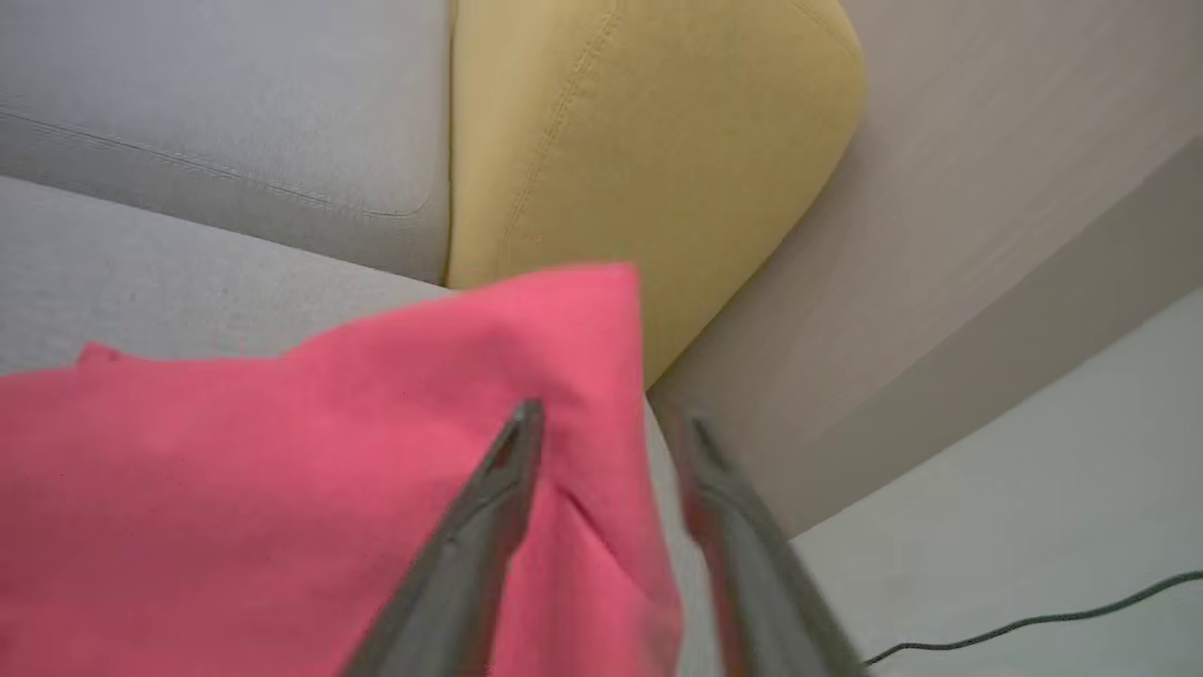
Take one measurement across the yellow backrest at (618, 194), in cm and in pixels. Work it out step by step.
True size ≈ 38.4 cm
Endpoints: (451, 194), (819, 194)
Size in pixels = 819 - 451 = 368 px
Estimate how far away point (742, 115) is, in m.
0.376
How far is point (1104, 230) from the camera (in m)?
0.297
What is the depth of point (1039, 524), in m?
0.406
